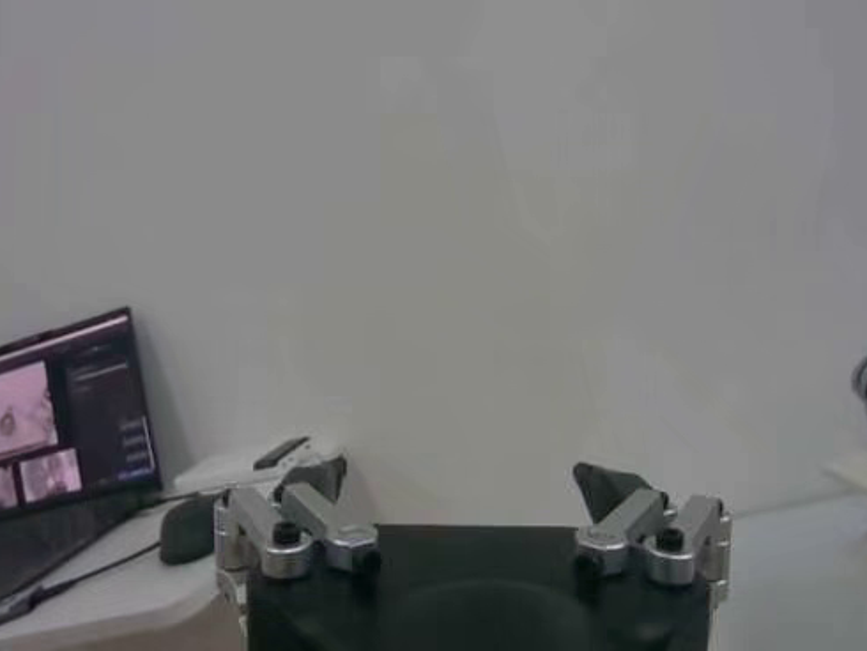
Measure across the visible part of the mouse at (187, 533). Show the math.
Real size ≈ 5.8 cm
Opposite edges: (185, 561), (191, 499)
Size in the image = √((191 - 185)² + (561 - 499)²) = 62 px
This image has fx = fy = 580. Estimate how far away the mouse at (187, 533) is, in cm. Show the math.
Distance from the camera = focal length × real size / size in the image = 580 × 5.8 / 62 = 54.3 cm
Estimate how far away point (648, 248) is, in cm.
67.2
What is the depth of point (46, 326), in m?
0.839
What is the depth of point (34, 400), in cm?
82.5
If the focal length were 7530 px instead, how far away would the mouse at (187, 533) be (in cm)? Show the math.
Distance from the camera = focal length × real size / size in the image = 7530 × 5.8 / 62 = 704.4 cm
